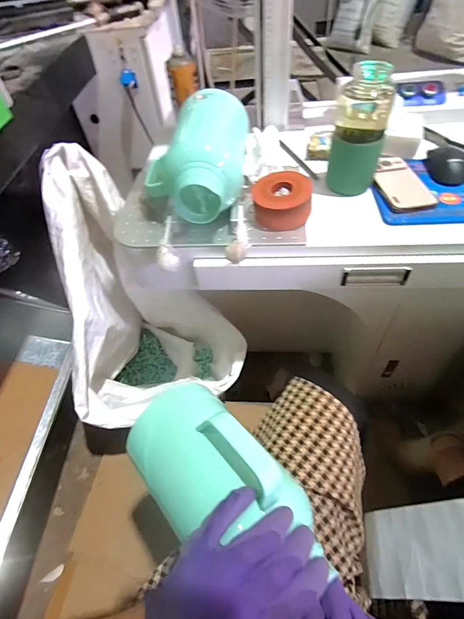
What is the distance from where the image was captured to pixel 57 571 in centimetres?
76.1

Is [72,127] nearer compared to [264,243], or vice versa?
[264,243]

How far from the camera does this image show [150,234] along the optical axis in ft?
1.929

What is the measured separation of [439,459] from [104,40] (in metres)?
1.575

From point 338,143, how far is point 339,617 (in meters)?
0.617

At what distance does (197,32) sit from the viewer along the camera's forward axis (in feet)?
6.818

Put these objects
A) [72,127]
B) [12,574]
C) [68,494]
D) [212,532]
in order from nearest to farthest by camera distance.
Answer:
[212,532], [12,574], [68,494], [72,127]

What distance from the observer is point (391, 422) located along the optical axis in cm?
87.8

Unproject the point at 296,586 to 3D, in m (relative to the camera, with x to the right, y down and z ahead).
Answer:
(0.051, 0.221, 0.267)

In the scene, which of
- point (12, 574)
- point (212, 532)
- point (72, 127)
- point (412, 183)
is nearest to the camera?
point (212, 532)

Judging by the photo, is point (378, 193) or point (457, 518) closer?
point (457, 518)

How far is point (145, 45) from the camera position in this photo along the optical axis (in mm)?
1157

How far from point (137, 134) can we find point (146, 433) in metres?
1.339

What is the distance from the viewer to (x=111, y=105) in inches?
51.53

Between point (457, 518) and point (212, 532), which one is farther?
point (457, 518)

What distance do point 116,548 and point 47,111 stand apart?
3.634 feet

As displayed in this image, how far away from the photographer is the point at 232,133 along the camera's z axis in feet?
1.831

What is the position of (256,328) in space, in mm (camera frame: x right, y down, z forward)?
(90, 69, 1209)

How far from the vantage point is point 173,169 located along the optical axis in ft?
1.710

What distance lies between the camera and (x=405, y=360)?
81.9 cm

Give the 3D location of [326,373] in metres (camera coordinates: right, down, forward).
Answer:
(0.320, 0.217, 1.128)

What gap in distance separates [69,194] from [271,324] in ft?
2.434

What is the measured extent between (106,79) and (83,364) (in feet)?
3.597
